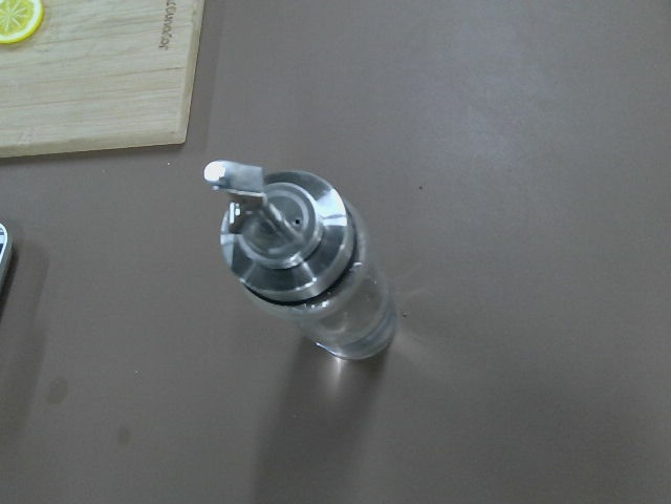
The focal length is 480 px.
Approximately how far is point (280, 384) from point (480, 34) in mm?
311

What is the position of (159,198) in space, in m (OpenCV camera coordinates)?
(-0.143, -0.042, 0.393)

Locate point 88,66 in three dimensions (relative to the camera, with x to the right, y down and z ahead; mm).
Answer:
(-222, -164, 432)

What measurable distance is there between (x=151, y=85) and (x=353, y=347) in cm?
28.7

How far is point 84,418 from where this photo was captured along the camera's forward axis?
1.134 ft

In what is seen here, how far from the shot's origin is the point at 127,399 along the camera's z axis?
0.344 metres

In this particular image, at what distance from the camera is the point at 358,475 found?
30.2 cm

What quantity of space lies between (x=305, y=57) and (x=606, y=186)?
0.256 metres

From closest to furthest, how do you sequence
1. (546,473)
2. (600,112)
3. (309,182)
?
(309,182) → (546,473) → (600,112)

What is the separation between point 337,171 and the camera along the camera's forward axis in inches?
14.63

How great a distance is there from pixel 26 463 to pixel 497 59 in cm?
45.9

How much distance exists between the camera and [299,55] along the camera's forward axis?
41.4 cm

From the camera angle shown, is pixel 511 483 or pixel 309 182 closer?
pixel 309 182

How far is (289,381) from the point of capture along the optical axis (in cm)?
32.8

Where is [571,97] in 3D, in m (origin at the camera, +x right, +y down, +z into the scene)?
(0.173, -0.113, 0.357)

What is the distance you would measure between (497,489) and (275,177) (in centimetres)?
23.0

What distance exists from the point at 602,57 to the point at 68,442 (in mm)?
480

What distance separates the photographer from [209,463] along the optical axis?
1.051 ft

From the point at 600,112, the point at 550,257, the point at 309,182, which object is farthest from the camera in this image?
the point at 600,112

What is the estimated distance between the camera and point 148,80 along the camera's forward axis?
16.31 inches

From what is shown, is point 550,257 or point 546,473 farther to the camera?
point 550,257

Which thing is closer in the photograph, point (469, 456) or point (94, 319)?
point (469, 456)

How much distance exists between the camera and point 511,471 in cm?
28.9
